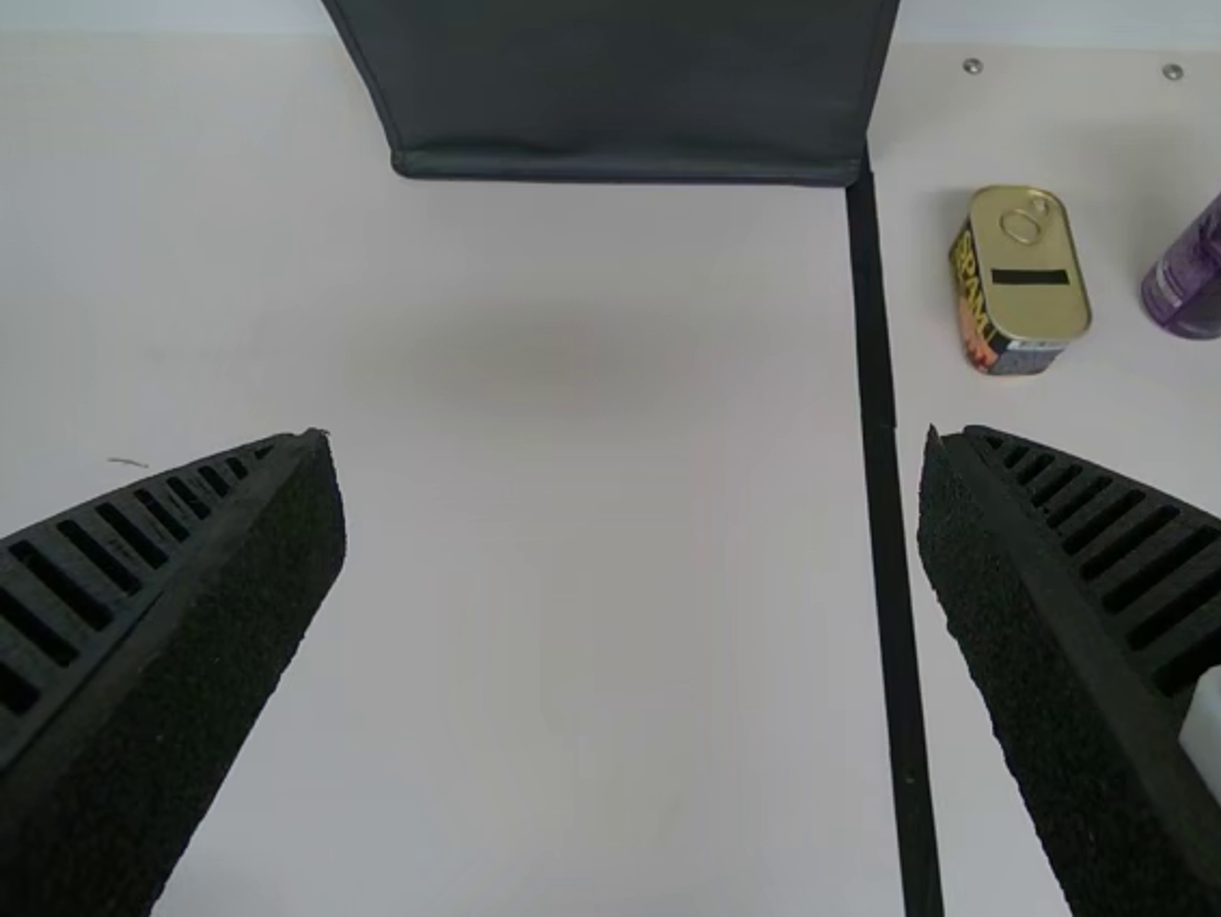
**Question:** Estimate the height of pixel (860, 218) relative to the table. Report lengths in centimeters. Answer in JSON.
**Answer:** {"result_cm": 0.0}

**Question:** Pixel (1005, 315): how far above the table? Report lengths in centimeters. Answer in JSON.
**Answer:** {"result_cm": 4.6}

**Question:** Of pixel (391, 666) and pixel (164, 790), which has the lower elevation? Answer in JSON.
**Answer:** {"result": "pixel (391, 666)"}

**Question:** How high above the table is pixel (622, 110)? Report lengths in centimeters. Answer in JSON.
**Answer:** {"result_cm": 5.6}

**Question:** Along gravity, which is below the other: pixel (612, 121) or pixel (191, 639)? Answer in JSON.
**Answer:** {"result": "pixel (612, 121)"}

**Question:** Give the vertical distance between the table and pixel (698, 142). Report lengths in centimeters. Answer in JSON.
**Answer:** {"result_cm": 3.0}

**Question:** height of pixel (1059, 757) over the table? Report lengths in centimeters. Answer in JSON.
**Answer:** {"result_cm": 35.6}

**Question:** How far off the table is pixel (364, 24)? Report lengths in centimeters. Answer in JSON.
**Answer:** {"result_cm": 11.6}

